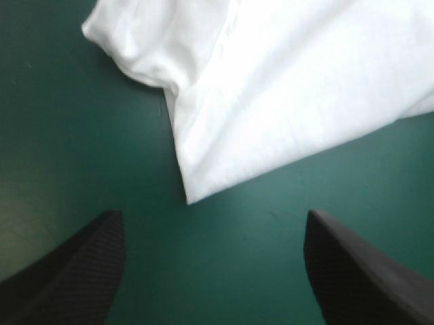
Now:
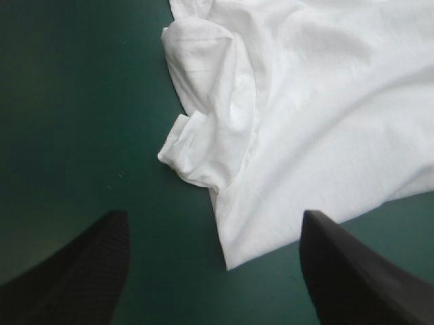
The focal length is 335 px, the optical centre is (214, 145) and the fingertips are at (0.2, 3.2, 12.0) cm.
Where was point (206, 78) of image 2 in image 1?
out of view
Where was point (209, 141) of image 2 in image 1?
[166, 8]
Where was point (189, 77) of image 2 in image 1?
out of view
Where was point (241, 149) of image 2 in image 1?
[213, 26]
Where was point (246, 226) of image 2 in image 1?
[216, 145]
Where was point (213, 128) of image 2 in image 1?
out of view
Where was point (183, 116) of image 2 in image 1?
out of view
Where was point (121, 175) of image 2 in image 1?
[29, 64]
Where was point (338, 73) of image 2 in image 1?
out of view
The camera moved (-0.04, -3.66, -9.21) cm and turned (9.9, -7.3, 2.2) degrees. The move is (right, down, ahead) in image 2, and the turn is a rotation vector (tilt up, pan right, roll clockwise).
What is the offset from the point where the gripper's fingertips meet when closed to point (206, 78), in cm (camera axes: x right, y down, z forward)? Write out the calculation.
Match in image 1: out of view, so can't triangulate
Estimated depth ≈ 30.0 cm
Right of the camera = (x - centre x) × depth / focal length = (206 - 214) × 30.0 / 335 = -0.7 cm
Down from the camera = (y - centre y) × depth / focal length = (78 - 145) × 30.0 / 335 = -6.0 cm
From the fingertips = (right, down, depth) - fingertips = (-0.7, -6.0, 30.0) - (0.2, 3.2, 12.0) = (-0.9, -9.2, 18.0) cm
Between the fingers? no
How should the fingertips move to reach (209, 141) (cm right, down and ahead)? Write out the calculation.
Match in image 1: (166, 8)
Lens distortion: small
With the camera's turn undone = (166, 8) rotated by (-9.9, 7.3, -2.2) degrees = (207, 74)
Disparity in y = 74 - 141 = -67 px
Pixels from centre = 74 - 145 = -71 px
Depth = (focal length × move down - pixels from centre × move ahead) / disparity = (335 × (-3.66) - (-71) × (-9.21)) / (-67) = (-1226.1 - 653.91) / (-67) = -1880.01 / (-67) = 28.1 cm
Right of the camera = (x - centre x) × depth / focal length = (209 - 214) × 28.1 / 335 = -0.4 cm
Down from the camera = (y - centre y) × depth / focal length = (141 - 145) × 28.1 / 335 = -0.3 cm
From the fingertips = (right, down, depth) - fingertips = (-0.4, -0.3, 28.1) - (0.2, 3.2, 12.0) = (-0.6, -3.5, 16.1) cm
Between the fingers? no
